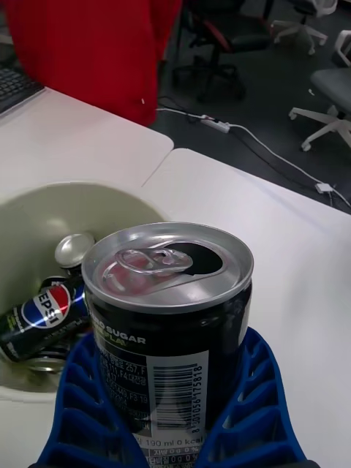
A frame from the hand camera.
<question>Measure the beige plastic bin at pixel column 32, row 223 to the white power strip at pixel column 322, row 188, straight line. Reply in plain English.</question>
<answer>The direct distance between the beige plastic bin at pixel column 32, row 223 and the white power strip at pixel column 322, row 188 works out to 200.1 cm.</answer>
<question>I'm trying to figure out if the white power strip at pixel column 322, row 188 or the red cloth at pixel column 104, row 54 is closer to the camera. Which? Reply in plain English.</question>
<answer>Of the red cloth at pixel column 104, row 54 and the white power strip at pixel column 322, row 188, the one nearer the lens is the red cloth.</answer>
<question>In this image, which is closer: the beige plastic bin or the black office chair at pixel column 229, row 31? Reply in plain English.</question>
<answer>Of the black office chair at pixel column 229, row 31 and the beige plastic bin, the one nearer the lens is the beige plastic bin.</answer>
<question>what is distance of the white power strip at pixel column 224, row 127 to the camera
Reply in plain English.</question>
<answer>Looking through the camera, the white power strip at pixel column 224, row 127 is about 214.5 cm away.</answer>
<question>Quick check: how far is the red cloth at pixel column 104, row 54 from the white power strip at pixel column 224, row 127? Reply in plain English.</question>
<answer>The distance from the red cloth at pixel column 104, row 54 to the white power strip at pixel column 224, row 127 is 158.7 cm.</answer>
